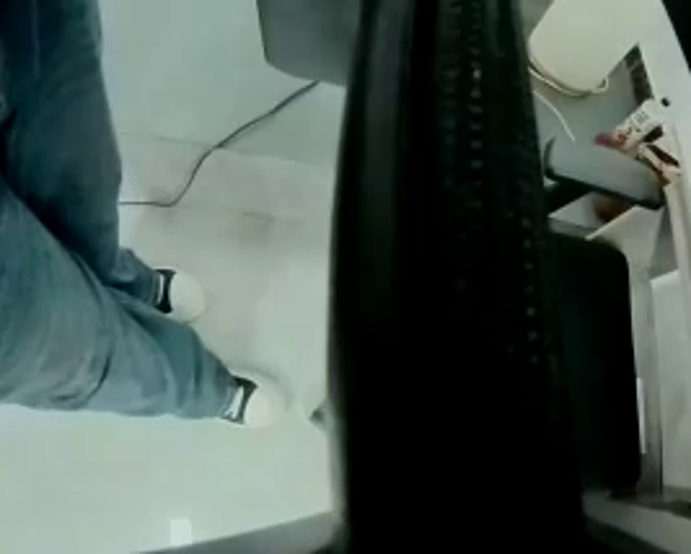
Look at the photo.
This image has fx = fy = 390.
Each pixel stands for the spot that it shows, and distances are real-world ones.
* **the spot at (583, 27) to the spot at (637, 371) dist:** 103.3 centimeters
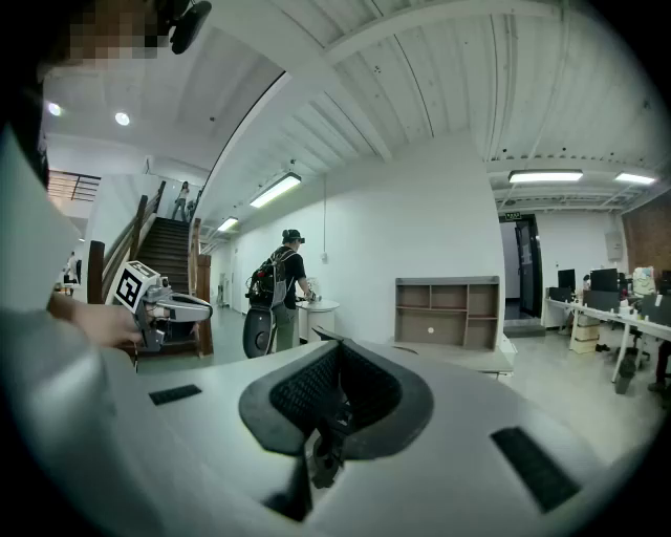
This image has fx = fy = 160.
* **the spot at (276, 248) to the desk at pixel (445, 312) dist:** 293.2 centimeters
